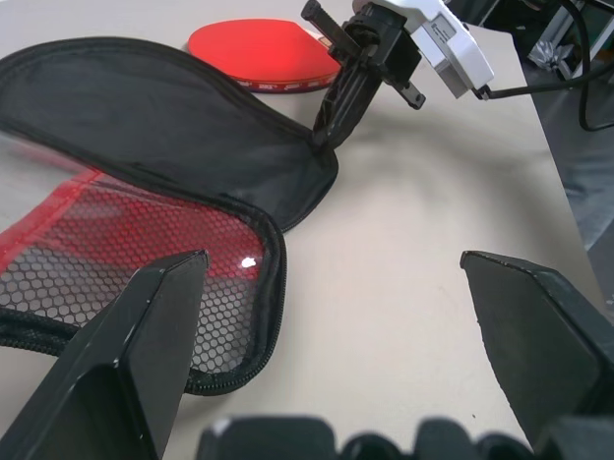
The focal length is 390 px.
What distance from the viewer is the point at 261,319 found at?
192 mm

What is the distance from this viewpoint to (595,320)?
6.3cm

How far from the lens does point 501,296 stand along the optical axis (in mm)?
87

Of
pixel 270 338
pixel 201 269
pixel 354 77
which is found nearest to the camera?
pixel 201 269

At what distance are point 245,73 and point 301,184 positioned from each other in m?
0.166

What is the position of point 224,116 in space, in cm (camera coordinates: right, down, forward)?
(-6.7, -9.3, 31.7)

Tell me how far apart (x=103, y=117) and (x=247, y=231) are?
0.153 metres

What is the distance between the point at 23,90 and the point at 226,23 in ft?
0.859

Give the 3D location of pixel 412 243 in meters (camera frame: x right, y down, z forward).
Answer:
(0.074, 0.010, 0.275)

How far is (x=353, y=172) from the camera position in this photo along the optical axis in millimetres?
320

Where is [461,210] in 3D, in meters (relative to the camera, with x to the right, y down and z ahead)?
(0.123, -0.015, 0.308)

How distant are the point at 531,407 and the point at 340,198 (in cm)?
22.9

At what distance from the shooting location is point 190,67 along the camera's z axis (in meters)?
0.339

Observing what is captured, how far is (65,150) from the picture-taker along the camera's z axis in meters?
0.243

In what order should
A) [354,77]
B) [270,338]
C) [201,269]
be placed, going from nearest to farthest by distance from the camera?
[201,269] < [270,338] < [354,77]

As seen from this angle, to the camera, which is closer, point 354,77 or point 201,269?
point 201,269

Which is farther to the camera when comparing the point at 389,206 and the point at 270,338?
the point at 389,206

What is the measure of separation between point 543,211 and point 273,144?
22.9 centimetres

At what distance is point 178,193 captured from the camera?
0.761 ft

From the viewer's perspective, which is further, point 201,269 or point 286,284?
point 286,284

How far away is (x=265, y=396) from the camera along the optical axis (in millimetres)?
177

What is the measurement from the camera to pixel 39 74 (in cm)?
29.0

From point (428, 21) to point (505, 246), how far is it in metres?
0.166
